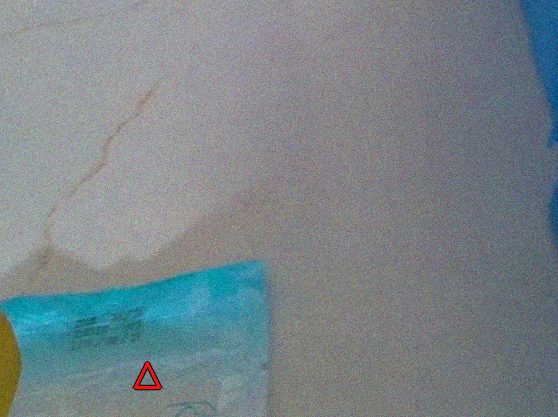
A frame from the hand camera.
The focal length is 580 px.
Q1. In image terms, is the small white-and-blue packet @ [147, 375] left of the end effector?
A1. Yes.

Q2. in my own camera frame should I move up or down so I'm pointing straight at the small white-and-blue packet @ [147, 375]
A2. Down.

